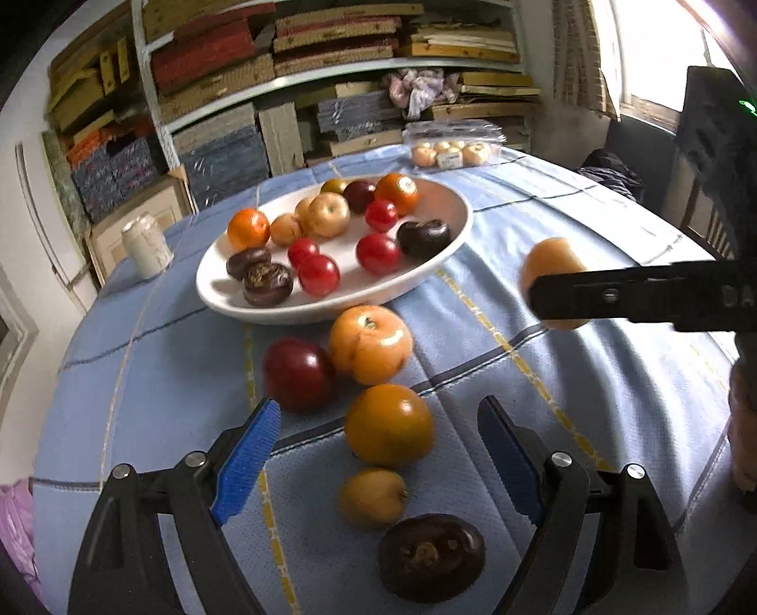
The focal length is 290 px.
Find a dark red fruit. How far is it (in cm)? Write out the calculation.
Location: (298, 374)
Opposite edges: (262, 367), (335, 385)
Apparent size = sqrt((335 - 262)^2 + (385 - 367)^2) = 75 px
True size: about 3.8 cm
Depth = focal length * true size / apparent size = 290 * 3.8 / 75 = 14.7 cm
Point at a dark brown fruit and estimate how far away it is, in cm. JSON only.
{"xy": [432, 557], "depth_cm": 7.7}
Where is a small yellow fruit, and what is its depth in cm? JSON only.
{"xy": [373, 497], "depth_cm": 9.8}
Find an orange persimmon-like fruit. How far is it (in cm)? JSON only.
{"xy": [370, 343], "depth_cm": 13.8}
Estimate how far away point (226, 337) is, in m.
0.21
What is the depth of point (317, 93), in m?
1.00
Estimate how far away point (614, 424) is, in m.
0.11
